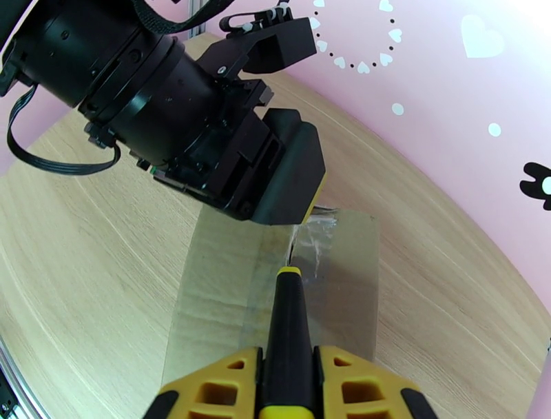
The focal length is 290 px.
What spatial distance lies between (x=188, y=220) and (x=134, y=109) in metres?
0.267

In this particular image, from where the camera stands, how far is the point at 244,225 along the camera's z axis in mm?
198

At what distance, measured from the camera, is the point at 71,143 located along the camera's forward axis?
37.1 centimetres

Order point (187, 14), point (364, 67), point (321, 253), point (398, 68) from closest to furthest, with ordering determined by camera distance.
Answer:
point (321, 253) < point (398, 68) < point (364, 67) < point (187, 14)

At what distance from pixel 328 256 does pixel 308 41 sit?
153 millimetres

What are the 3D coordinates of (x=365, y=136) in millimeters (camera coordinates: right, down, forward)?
(145, -142, 490)

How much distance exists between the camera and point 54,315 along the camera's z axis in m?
0.259

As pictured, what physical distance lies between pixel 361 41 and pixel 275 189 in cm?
39.6

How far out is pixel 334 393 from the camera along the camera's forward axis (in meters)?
0.062

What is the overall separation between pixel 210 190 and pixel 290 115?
0.059 meters

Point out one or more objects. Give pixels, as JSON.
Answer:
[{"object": "yellow-black utility knife", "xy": [290, 316]}, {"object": "express box", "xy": [220, 289]}]

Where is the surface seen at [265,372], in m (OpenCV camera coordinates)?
(-0.005, 0.043, 0.071)

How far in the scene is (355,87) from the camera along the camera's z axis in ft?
1.550

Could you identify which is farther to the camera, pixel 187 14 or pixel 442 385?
pixel 187 14

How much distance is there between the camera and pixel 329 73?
484 mm

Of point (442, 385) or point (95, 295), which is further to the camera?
point (442, 385)

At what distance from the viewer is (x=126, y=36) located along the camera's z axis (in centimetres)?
8.6

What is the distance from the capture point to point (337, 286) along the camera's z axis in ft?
0.612
